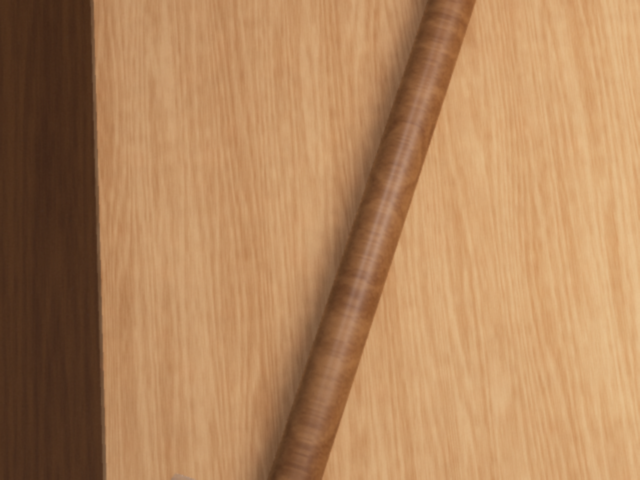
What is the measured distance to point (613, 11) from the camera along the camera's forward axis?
2.825 ft

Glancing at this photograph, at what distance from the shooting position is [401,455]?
77.4 cm

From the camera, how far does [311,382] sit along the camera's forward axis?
0.76 metres

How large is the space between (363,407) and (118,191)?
0.567 ft

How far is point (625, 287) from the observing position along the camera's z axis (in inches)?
31.67

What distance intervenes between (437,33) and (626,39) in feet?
0.35

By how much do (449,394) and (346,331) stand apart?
0.06 metres

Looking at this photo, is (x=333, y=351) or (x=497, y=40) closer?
(x=333, y=351)

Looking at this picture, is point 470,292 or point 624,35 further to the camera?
point 624,35

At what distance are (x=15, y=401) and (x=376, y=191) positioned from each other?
0.75 meters

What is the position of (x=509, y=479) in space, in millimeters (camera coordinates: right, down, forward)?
(93, 117, 770)

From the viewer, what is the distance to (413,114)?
81.2cm

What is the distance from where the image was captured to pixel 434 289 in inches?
31.68

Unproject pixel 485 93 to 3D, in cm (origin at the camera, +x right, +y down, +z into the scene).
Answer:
(8.9, -7.9, 84.4)

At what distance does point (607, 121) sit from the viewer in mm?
838

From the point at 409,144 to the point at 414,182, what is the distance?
2.0 centimetres

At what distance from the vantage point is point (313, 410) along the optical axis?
756mm

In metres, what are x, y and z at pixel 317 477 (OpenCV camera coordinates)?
(-0.001, 0.113, 0.751)

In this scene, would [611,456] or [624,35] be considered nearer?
[611,456]

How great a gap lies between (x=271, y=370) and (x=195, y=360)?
3.9 centimetres

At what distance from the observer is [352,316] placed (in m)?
0.77
